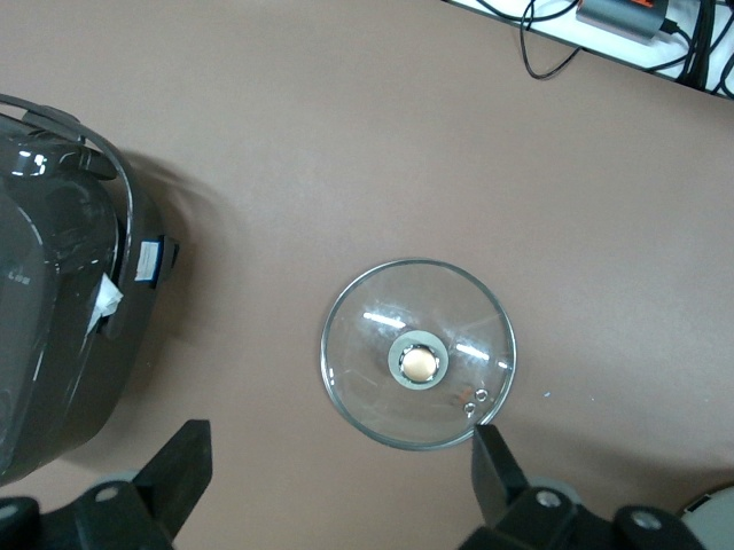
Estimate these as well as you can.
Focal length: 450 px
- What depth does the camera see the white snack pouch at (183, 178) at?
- I can't find the white snack pouch in this picture.
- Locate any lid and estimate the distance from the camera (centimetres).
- (418, 352), 49.9cm
